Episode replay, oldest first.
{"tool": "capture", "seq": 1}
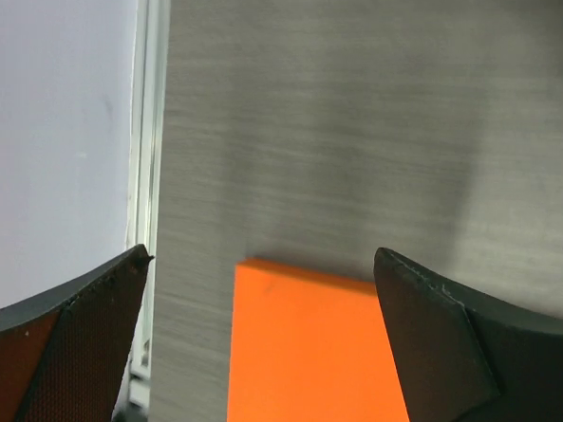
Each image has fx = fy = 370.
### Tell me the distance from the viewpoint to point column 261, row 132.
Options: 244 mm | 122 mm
244 mm

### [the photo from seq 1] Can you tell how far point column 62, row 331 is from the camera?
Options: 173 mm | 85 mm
85 mm

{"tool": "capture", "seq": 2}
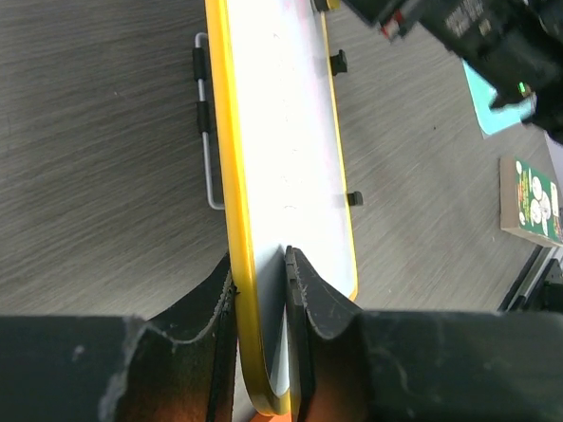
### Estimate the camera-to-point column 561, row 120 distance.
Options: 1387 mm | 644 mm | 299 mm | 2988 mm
299 mm

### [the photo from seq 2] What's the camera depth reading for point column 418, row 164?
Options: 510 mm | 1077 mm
510 mm

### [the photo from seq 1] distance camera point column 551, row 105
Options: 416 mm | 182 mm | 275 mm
182 mm

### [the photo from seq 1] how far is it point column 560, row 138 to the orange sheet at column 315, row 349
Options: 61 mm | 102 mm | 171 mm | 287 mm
171 mm

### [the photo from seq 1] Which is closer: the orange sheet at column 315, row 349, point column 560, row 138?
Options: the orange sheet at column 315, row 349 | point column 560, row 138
point column 560, row 138

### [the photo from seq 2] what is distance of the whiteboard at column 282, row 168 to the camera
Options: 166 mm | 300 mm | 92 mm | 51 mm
166 mm

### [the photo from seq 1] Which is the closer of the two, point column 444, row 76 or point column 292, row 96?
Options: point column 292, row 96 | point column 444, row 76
point column 444, row 76

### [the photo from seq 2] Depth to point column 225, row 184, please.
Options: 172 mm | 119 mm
119 mm

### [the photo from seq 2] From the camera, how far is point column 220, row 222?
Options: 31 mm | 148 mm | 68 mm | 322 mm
322 mm

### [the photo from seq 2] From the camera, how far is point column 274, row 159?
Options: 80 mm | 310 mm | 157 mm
157 mm

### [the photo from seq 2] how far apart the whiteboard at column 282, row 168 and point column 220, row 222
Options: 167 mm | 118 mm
167 mm

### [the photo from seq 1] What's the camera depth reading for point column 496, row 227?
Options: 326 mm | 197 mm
197 mm

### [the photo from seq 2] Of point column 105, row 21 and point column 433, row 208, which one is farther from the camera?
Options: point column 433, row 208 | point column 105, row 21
point column 433, row 208

